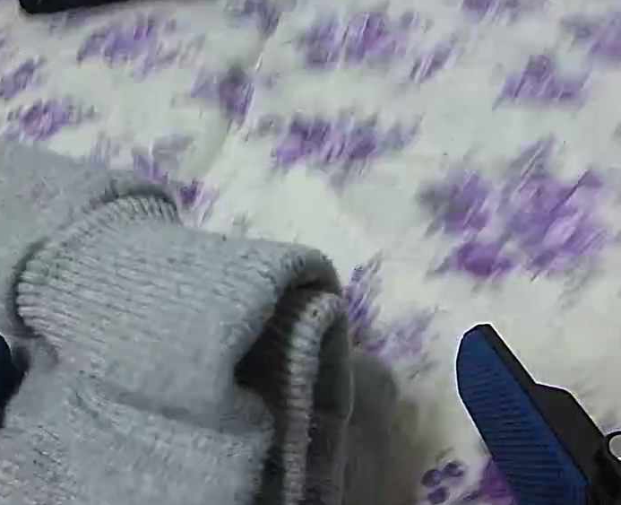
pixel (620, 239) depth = 169 millimeters
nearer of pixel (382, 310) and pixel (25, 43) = pixel (382, 310)
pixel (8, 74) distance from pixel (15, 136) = 99 millimeters
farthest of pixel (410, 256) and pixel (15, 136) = pixel (15, 136)
